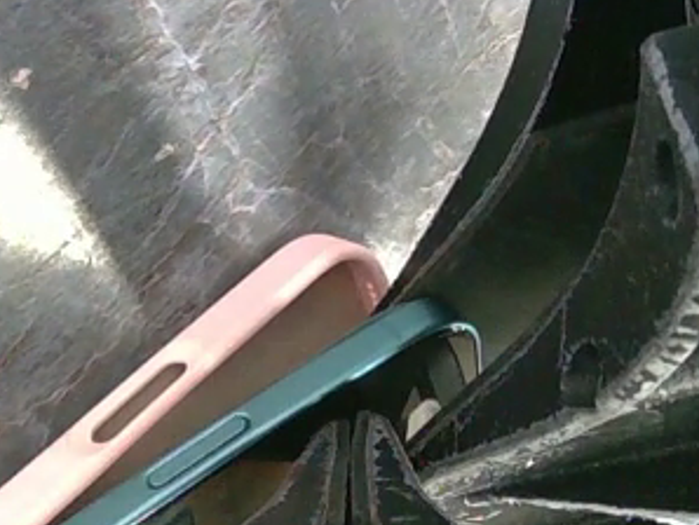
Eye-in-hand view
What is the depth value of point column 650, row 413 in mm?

123

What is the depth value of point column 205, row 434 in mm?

136

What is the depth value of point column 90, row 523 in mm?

126

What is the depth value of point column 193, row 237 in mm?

159

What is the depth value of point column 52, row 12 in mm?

132

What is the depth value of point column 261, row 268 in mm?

167

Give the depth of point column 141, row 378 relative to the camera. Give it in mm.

152

